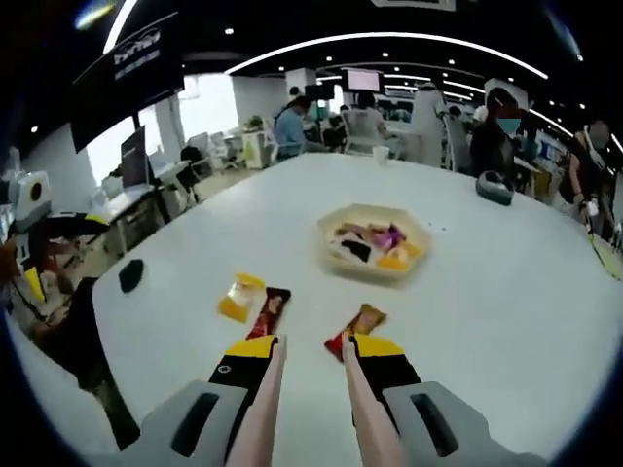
Question: Depth reading at the surface at [222, 109]?
Answer: Roughly 4046mm

Question: How far does the camera sit from the surface at [350, 374]?
Answer: Roughly 73mm

Question: What's the distance to the surface at [409, 186] from the camera position?
Answer: Roughly 608mm

